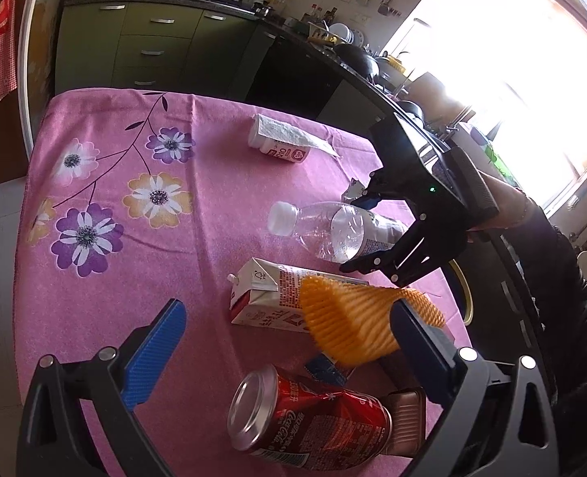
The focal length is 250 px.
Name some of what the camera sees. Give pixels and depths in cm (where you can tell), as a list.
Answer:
- orange foam net [354,320]
- crushed red cola can [309,417]: 11.8 cm
- milk carton [265,300]: 16.2 cm

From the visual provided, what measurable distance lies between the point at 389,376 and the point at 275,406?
0.572 feet

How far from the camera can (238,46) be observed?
49.57 inches

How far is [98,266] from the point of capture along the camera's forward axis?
0.504ft

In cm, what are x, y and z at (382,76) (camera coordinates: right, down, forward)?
(51.5, -91.8, 114.2)

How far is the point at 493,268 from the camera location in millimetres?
654

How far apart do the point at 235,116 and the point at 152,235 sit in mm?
229

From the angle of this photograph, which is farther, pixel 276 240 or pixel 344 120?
pixel 344 120

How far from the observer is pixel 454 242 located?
19.4 centimetres

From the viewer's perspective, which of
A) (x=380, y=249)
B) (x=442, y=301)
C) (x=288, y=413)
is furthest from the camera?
(x=442, y=301)

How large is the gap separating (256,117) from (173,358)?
300 millimetres

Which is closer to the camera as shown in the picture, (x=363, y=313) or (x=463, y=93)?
(x=363, y=313)

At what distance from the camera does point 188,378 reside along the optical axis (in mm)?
147

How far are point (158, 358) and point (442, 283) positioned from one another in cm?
45.3

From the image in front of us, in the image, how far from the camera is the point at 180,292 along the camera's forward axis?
0.182m

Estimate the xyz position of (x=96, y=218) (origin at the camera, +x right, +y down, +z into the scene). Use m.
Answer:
(-0.175, -0.017, 0.171)

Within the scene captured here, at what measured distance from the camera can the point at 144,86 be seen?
3.754 ft

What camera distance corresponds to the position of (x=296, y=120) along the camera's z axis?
1.319ft
